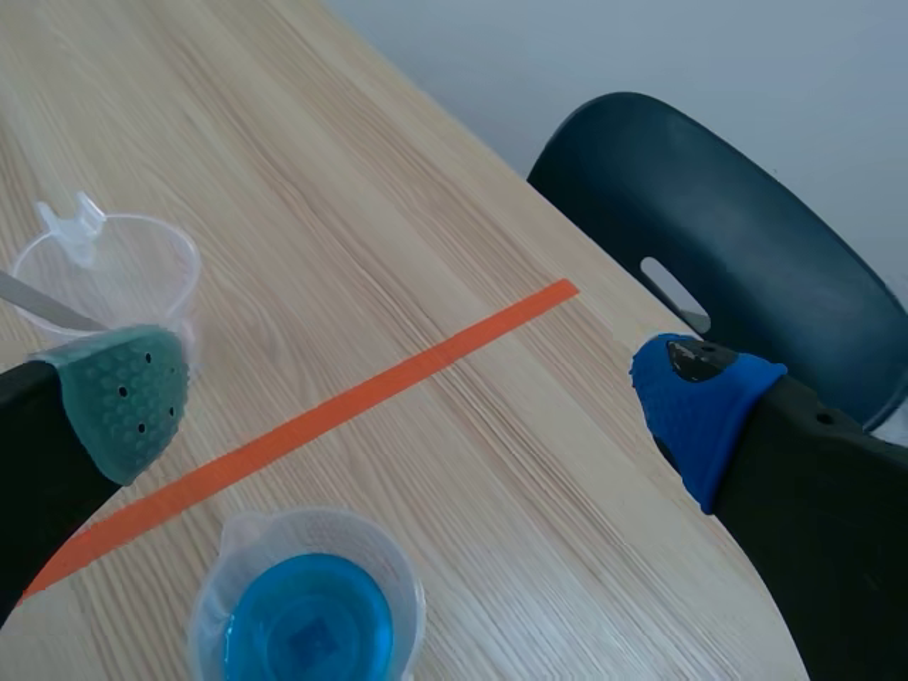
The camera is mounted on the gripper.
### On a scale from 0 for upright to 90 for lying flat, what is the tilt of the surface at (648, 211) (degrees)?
Approx. 14°.

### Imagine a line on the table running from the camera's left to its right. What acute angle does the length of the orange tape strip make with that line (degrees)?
Approx. 38°.

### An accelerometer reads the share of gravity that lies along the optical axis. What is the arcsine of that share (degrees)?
Approx. 52°.

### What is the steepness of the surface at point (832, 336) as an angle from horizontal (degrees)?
Approx. 53°.

